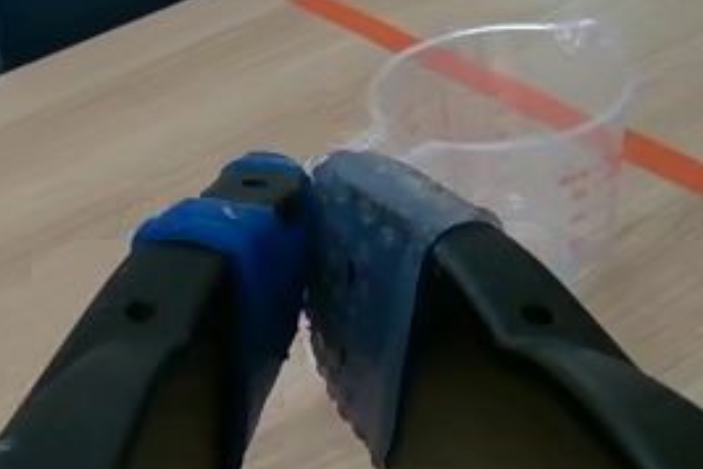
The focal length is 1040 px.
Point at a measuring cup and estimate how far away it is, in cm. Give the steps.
Pixel: (501, 111)
Endpoints: (415, 47), (618, 175)
Apparent size = sqrt((618 - 415)**2 + (175 - 47)**2) = 240 px
Actual size ~ 9.4 cm
Distance = focal length * actual size / apparent size = 1040 * 9.4 / 240 = 40.7 cm
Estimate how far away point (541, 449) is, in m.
0.069
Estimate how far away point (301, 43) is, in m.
0.645
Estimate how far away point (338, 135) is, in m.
0.544
